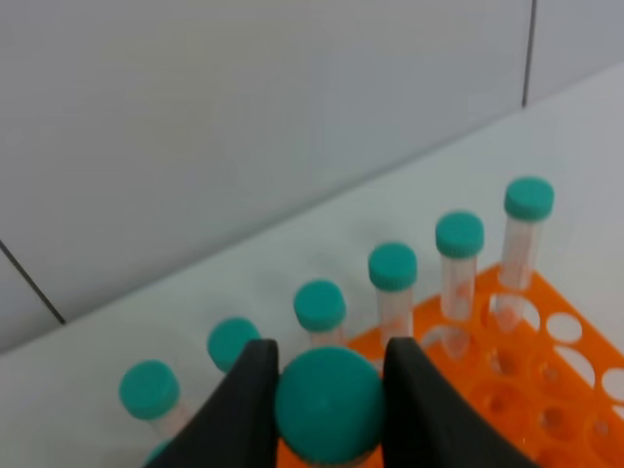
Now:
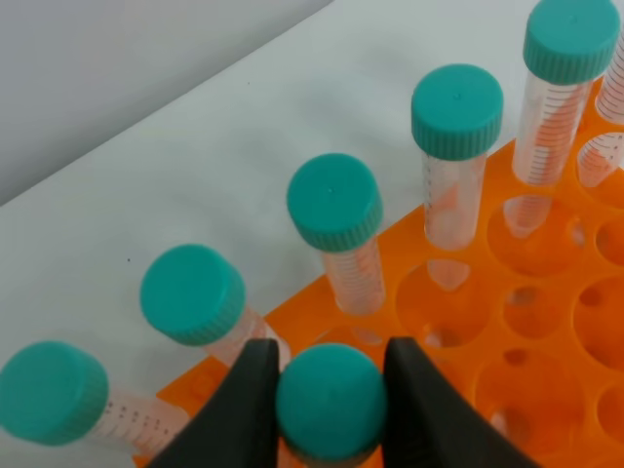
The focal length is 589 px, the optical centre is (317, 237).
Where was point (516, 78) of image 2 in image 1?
hidden
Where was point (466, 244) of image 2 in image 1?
hidden
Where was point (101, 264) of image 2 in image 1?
hidden
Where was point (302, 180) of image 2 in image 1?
[304, 293]
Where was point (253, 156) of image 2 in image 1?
[271, 288]
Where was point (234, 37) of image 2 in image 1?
[267, 205]
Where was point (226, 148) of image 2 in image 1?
[252, 281]
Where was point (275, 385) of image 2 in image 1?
on the gripper
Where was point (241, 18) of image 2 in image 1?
[274, 193]
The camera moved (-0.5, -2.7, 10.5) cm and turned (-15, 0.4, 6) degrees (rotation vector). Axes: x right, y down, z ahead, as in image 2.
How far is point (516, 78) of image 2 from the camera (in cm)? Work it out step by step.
Same point in image 1: hidden, so can't triangulate
Estimated depth: about 28.3 cm
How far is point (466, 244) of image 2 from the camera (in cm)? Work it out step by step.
Same point in image 1: hidden, so can't triangulate
Estimated depth: about 18.6 cm
